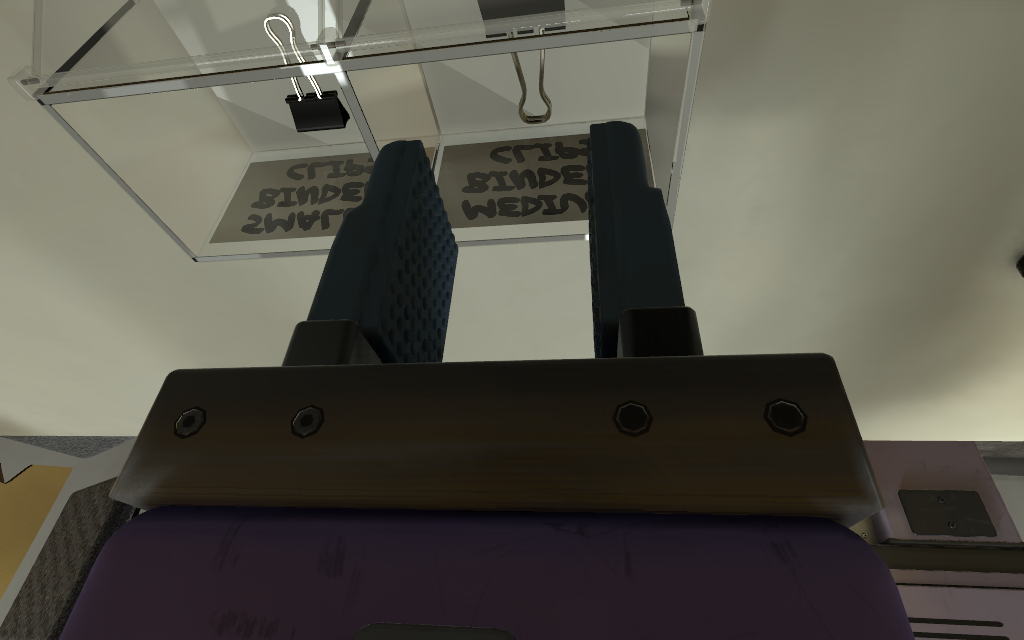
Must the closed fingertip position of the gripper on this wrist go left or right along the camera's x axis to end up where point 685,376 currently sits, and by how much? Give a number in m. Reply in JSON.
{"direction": "right", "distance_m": 0.022}

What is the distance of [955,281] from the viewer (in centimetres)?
26.4

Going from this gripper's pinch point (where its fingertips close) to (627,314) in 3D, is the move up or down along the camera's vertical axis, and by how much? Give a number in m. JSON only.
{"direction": "down", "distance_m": 0.030}

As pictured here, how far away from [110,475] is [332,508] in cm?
284.9

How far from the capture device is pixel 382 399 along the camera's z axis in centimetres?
6.9

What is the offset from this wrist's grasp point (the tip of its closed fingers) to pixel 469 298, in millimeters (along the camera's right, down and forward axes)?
(-26, 19, 171)

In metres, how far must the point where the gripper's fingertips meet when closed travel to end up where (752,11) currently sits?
0.108

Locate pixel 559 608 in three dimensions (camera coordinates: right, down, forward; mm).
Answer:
(5, 29, 52)

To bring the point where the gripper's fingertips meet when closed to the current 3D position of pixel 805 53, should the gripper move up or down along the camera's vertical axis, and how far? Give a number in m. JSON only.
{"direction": "up", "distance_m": 0.059}

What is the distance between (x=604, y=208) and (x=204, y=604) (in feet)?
0.271

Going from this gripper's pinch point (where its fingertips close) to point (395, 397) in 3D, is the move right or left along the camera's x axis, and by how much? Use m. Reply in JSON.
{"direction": "left", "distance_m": 0.017}

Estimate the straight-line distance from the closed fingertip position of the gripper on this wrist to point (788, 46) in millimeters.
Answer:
119

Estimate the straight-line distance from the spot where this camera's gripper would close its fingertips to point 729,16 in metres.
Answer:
0.104

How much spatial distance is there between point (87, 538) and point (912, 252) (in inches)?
61.91

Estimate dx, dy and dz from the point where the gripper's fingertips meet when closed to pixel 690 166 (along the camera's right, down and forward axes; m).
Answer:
(0.074, -0.033, 0.086)

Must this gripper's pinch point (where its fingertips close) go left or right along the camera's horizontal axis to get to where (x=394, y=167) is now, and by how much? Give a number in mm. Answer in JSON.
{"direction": "left", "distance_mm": 26}

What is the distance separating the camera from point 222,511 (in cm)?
6.6

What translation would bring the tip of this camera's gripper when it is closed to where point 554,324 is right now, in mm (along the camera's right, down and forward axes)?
(26, 34, 189)

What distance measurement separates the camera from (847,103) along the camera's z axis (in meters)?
0.187

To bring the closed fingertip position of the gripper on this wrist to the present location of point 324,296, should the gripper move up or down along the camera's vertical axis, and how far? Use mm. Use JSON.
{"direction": "down", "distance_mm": 27}
